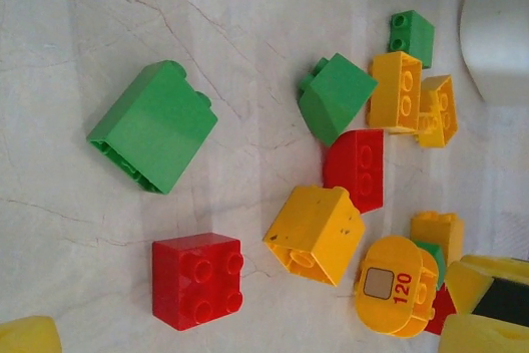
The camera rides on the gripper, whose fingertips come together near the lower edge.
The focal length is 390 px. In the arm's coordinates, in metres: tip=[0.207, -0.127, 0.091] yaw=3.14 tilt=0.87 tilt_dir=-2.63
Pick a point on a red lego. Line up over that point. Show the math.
Red lego: at (196, 269)
Going straight down, the gripper lands at: (101, 274)
Offset right in the image ≈ 0.028 m
Offset up in the image ≈ 0.001 m
Image right, in the arm's axes = (cos(yaw), sin(yaw)) = (cos(3.14), sin(3.14)) = (-1.000, 0.002)
Image up, in the arm's axes = (-sin(yaw), cos(yaw)) = (-0.002, -1.000)
Move = offset right · image right + offset up · image up = 0.028 · (-1.000, 0.002) + 0.001 · (-0.002, -1.000) = (-0.028, -0.001) m
New position = tip + move = (0.207, -0.127) + (-0.028, -0.001) = (0.179, -0.128) m
Distance to move = √((-0.028)² + (-0.001)²) = 0.028 m
Lined up before moving (within 0.02 m)? 0.028 ≥ 0.02, so no
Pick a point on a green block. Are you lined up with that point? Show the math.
Green block: at (152, 131)
Going straight down, the gripper lands at: (101, 274)
Offset right in the image ≈ 0.013 m
Offset up in the image ≈ 0.052 m
Image right, in the arm's axes = (cos(yaw), sin(yaw)) = (cos(3.14), sin(3.14)) = (-1.000, 0.002)
Image up, in the arm's axes = (-sin(yaw), cos(yaw)) = (-0.002, -1.000)
Move = offset right · image right + offset up · image up = 0.013 · (-1.000, 0.002) + 0.052 · (-0.002, -1.000) = (-0.013, -0.052) m
New position = tip + move = (0.207, -0.127) + (-0.013, -0.052) = (0.194, -0.179) m
Distance to move = √((-0.013)² + (-0.052)²) = 0.054 m
Lined up (within 0.02 m)? 0.054 ≥ 0.02, so no
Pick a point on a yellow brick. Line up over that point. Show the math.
Yellow brick: at (315, 236)
Going straight down, the gripper lands at: (101, 274)
Offset right in the image ≈ 0.091 m
Offset up in the image ≈ 0.005 m
Image right, in the arm's axes = (cos(yaw), sin(yaw)) = (cos(3.14), sin(3.14)) = (-1.000, 0.002)
Image up, in the arm's axes = (-sin(yaw), cos(yaw)) = (-0.002, -1.000)
Move = offset right · image right + offset up · image up = 0.091 · (-1.000, 0.002) + 0.005 · (-0.002, -1.000) = (-0.091, -0.005) m
New position = tip + move = (0.207, -0.127) + (-0.091, -0.005) = (0.116, -0.132) m
Distance to move = √((-0.091)² + (-0.005)²) = 0.091 m
Lined up before moving (within 0.02 m)? 0.091 ≥ 0.02, so no
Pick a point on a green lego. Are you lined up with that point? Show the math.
Green lego: at (410, 30)
Going straight down, the gripper lands at: (101, 274)
Offset right in the image ≈ 0.213 m
Offset up in the image ≈ 0.130 m
Image right, in the arm's axes = (cos(yaw), sin(yaw)) = (cos(3.14), sin(3.14)) = (-1.000, 0.002)
Image up, in the arm's axes = (-sin(yaw), cos(yaw)) = (-0.002, -1.000)
Move = offset right · image right + offset up · image up = 0.213 · (-1.000, 0.002) + 0.130 · (-0.002, -1.000) = (-0.213, -0.130) m
New position = tip + move = (0.207, -0.127) + (-0.213, -0.130) = (-0.006, -0.257) m
Distance to move = √((-0.213)² + (-0.130)²) = 0.250 m
Lined up (within 0.02 m)? 0.250 ≥ 0.02, so no
